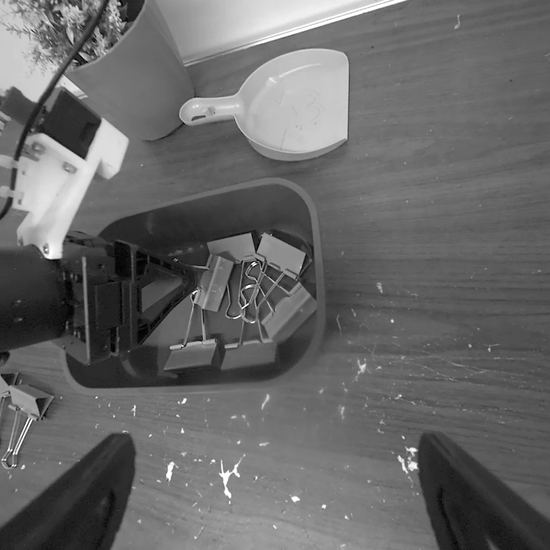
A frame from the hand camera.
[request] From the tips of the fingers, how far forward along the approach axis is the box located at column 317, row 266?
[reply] 0.147 m.
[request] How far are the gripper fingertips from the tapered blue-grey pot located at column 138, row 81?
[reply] Looks like 0.401 m.
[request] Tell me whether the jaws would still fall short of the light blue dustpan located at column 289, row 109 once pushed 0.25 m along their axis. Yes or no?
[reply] Yes
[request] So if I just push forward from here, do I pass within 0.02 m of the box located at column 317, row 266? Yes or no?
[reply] No
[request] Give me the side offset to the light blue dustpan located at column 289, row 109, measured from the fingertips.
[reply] From here, 0.036 m to the right.
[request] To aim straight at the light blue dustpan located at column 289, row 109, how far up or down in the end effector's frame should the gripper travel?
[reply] Should be 0.089 m up.
